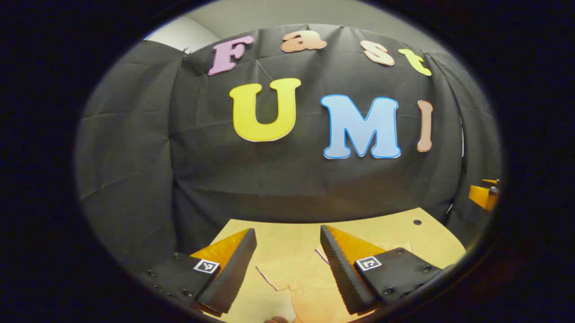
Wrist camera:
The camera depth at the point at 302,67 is 0.581 metres.
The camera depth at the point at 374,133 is 0.579 metres.
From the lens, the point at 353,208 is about 0.660 metres away.
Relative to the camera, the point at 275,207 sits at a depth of 0.687 metres.
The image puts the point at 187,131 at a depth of 0.665 metres.
